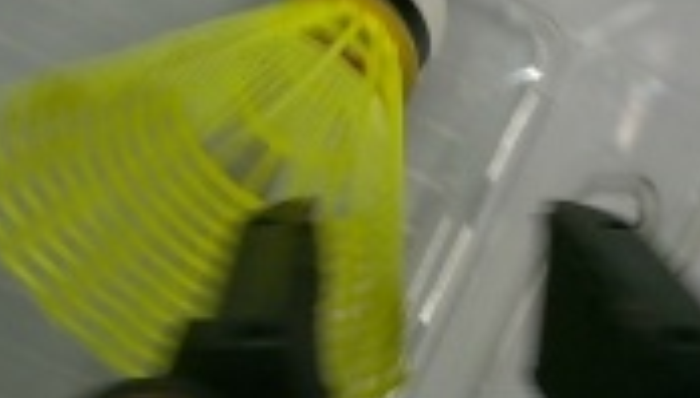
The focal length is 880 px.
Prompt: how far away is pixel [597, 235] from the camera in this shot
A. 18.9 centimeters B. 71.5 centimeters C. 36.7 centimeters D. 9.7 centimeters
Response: D. 9.7 centimeters

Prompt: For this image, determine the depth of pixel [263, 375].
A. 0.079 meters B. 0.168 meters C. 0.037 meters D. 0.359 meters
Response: A. 0.079 meters

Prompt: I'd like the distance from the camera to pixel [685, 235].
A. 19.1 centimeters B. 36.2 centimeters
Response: A. 19.1 centimeters

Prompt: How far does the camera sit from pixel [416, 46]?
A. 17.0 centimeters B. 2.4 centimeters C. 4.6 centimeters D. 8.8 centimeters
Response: A. 17.0 centimeters

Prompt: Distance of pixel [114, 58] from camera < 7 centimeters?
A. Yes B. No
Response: B. No

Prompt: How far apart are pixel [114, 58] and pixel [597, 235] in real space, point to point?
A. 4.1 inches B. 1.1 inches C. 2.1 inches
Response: A. 4.1 inches

